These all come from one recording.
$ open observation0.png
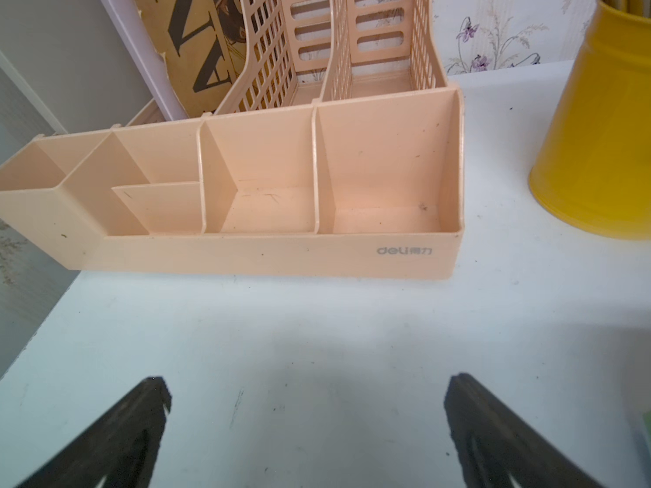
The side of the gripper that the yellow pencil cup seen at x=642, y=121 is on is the right.
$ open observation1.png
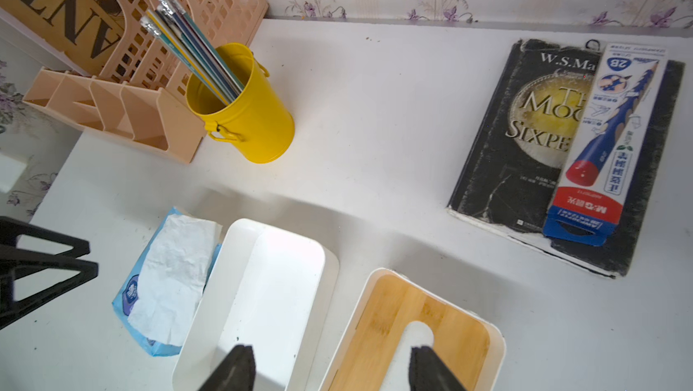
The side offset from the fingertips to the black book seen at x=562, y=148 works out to 24.0 cm right.
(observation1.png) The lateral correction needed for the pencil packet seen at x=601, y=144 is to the right.
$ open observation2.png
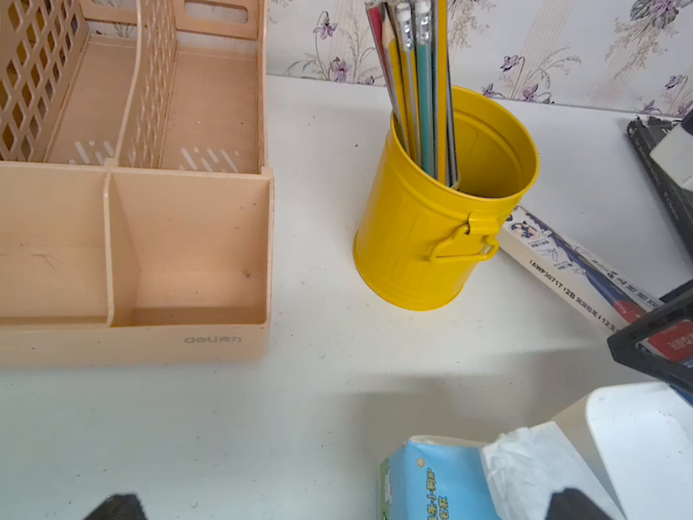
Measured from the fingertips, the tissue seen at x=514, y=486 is 13.0 cm away.
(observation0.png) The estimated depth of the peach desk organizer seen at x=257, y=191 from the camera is 23.9 cm.
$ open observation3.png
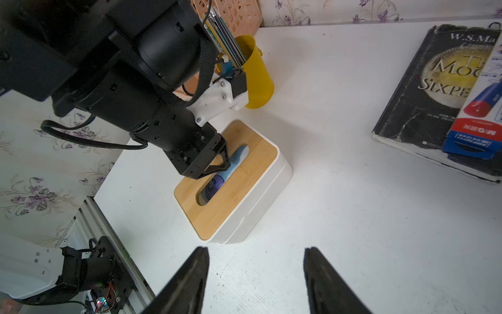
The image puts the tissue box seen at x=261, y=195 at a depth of 28.9 cm.
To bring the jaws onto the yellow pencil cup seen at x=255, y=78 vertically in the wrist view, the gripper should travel 5.7 cm up.
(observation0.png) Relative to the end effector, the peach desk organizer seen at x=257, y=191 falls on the left.
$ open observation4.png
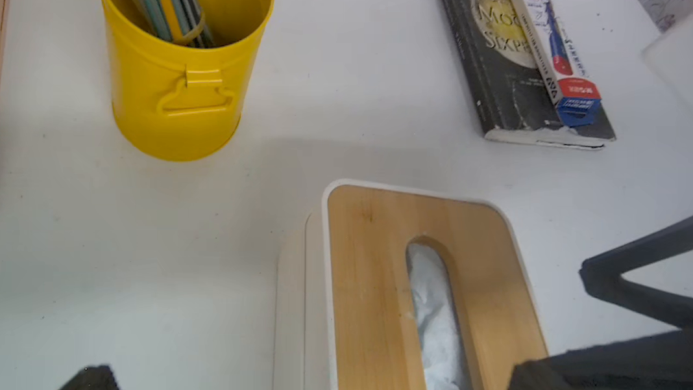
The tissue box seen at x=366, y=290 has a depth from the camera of 20.8 cm.
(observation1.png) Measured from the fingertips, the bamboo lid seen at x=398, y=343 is 22.1 cm away.
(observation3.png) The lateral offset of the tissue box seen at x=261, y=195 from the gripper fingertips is 1.2 cm right.
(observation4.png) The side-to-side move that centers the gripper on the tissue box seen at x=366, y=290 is 2.4 cm right.
